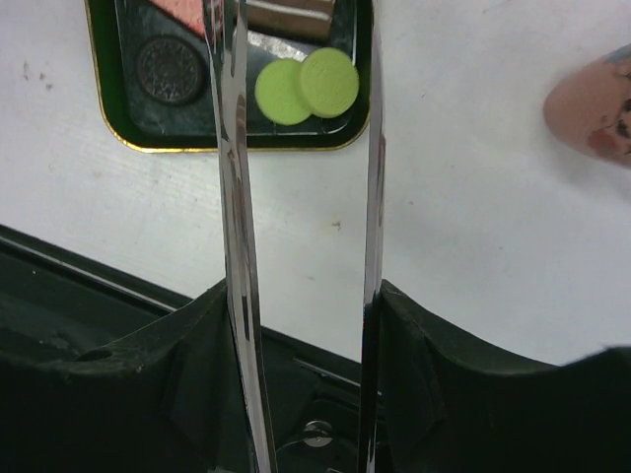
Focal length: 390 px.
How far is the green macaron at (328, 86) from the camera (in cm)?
25.1
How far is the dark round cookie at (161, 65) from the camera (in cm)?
24.4
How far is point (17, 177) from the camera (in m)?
0.289
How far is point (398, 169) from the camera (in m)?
0.298
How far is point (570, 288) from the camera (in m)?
0.332
